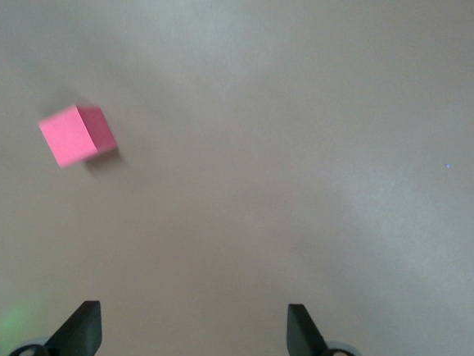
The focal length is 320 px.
Which way and how far, horizontally and vertically, to line the fingers up with the red block at (76,135)? A rough figure will do.
Left 0.17 m and up 0.12 m.

In the approach direction, what's the distance between the fingertips and the red block at (76,135)? A rough figure will do.
About 0.25 m.

